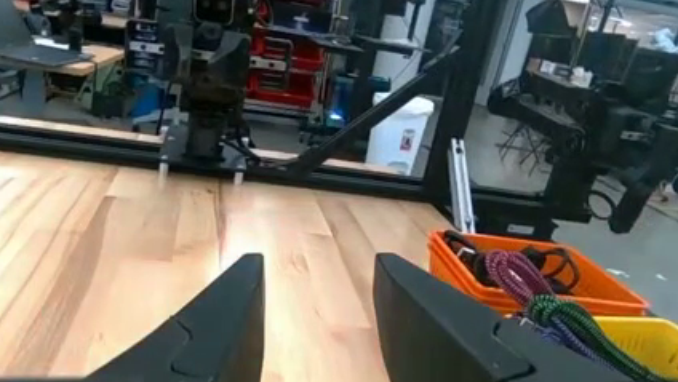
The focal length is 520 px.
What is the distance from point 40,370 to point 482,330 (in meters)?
0.338

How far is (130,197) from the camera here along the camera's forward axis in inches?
23.92

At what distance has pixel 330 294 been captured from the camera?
497 millimetres

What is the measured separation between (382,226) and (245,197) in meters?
0.189

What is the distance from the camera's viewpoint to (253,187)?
29.12 inches

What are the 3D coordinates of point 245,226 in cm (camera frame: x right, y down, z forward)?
(-11.2, 4.2, 60.5)

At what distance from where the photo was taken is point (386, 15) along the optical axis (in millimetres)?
4820

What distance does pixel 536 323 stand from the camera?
0.363 meters

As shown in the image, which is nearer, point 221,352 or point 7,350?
point 221,352

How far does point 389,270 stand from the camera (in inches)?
3.89

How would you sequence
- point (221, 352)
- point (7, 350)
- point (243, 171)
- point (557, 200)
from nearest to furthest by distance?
point (221, 352) → point (7, 350) → point (243, 171) → point (557, 200)

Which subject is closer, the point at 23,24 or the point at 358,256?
the point at 358,256

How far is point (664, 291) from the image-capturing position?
8.852ft

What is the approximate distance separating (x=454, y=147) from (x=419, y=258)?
23.7 cm

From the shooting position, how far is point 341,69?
15.289 feet

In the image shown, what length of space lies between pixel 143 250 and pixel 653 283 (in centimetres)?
288.3

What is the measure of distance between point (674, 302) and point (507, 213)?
2.200m

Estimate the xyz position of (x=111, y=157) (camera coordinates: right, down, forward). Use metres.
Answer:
(-0.329, -0.048, 0.711)

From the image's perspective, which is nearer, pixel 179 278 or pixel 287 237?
pixel 179 278

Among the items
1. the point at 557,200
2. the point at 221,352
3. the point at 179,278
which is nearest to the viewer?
the point at 221,352

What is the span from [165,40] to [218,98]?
6.96 inches

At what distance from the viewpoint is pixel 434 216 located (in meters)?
0.783

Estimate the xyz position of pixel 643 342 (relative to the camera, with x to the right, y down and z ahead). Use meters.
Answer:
(0.232, 0.117, 0.427)
